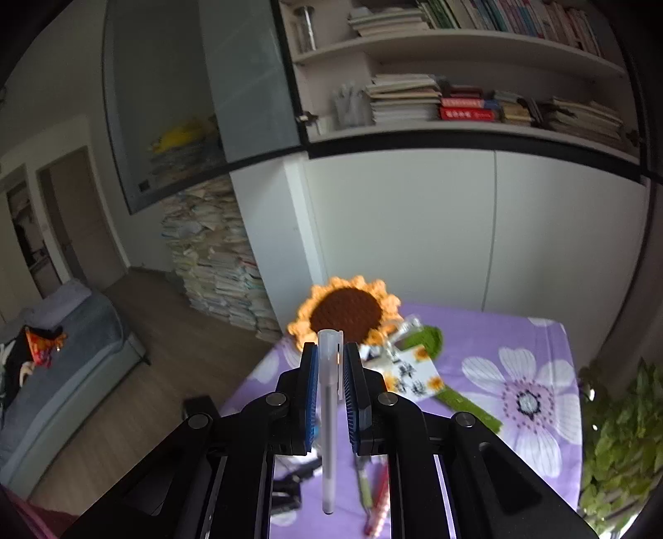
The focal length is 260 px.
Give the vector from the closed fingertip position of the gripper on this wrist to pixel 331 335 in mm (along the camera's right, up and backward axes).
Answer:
(0, 11, 5)

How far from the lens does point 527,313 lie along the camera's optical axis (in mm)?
610

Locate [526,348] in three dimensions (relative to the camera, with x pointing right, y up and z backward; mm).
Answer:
(364, -121, -360)

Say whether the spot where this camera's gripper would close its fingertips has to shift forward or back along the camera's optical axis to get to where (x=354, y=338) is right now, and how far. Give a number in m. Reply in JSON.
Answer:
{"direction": "forward", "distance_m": 0.293}

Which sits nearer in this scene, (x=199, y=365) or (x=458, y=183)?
(x=458, y=183)

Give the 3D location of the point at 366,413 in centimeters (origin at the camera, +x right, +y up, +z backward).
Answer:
(1.2, -4.2, -7.4)

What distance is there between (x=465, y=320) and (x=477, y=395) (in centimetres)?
17.6

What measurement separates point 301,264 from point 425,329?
0.50 metres

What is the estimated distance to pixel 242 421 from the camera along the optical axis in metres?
0.07

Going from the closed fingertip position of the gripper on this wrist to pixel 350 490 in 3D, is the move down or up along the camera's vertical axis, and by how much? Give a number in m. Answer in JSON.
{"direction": "down", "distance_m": 0.226}

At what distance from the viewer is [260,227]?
817 mm

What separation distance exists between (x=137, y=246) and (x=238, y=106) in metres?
2.94

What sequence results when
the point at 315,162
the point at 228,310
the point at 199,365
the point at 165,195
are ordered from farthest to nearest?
the point at 228,310
the point at 199,365
the point at 315,162
the point at 165,195

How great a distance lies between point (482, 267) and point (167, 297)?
229.0 centimetres

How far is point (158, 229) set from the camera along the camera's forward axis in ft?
6.57

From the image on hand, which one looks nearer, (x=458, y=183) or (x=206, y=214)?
(x=458, y=183)

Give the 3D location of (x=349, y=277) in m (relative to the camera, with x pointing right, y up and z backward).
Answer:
(0.065, 0.019, -0.852)

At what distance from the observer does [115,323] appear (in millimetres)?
1022

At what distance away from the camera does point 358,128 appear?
0.58m

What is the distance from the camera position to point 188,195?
106.3 centimetres

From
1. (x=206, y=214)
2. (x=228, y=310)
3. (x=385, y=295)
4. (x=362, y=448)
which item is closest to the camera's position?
(x=362, y=448)

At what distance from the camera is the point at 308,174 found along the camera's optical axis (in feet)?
2.31

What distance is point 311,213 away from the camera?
773 mm

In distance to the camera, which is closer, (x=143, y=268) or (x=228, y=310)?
(x=228, y=310)

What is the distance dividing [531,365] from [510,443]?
0.16m

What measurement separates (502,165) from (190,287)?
5.726ft

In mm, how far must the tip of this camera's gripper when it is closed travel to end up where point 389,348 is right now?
281
